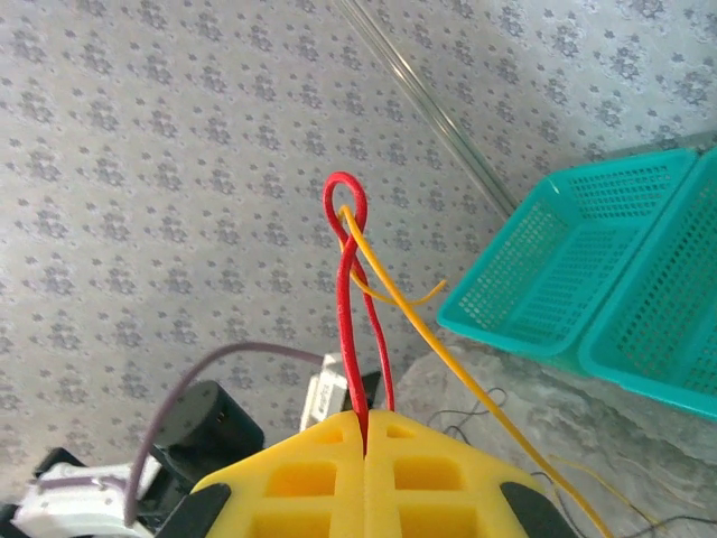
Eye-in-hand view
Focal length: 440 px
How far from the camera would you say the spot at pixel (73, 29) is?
0.659 m
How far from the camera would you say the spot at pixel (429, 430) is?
0.081 m
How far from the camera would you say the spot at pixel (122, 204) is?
0.695 m
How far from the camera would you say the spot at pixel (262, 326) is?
0.793 m
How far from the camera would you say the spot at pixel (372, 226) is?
0.870 m
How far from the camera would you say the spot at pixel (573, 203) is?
0.762 m
